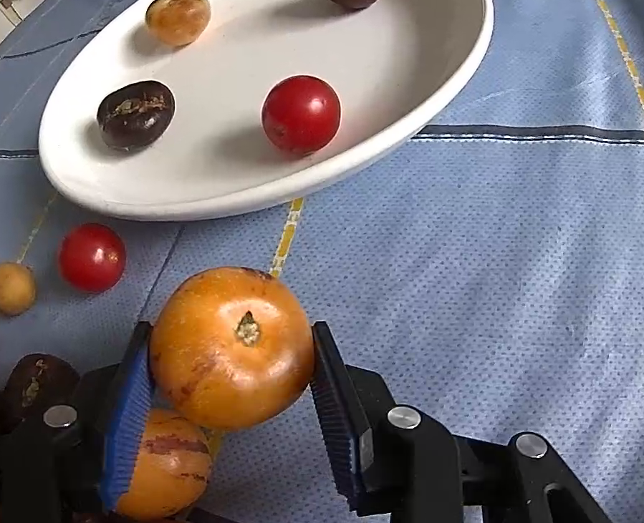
Operator: Camera distance of point 217,144?
Robot: around 201 mm
Operator: Which one's nearer, point 241,338 or point 344,188?
Robot: point 241,338
Operator: I'd like the distance from the camera to point 403,129.
Robot: around 137 mm
Operator: Out of point 562,241 and point 306,28, which one is the farther away?
Robot: point 306,28
Operator: need distance point 344,188 to point 306,28
Robot: around 124 mm
Operator: Give me the depth of point 268,232.
Robot: around 176 mm
